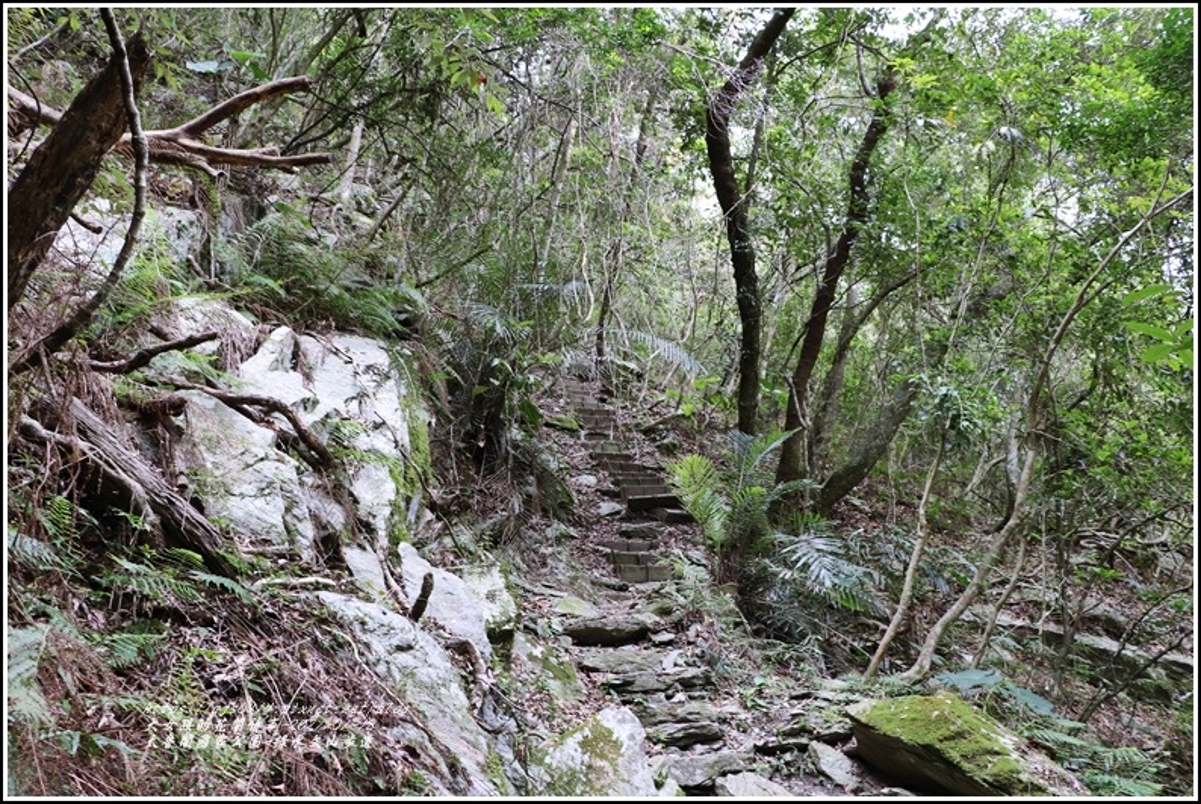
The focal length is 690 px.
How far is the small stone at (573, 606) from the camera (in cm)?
548.4
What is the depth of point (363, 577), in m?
3.115
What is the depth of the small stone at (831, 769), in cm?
372.3
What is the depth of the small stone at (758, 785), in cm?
341.1
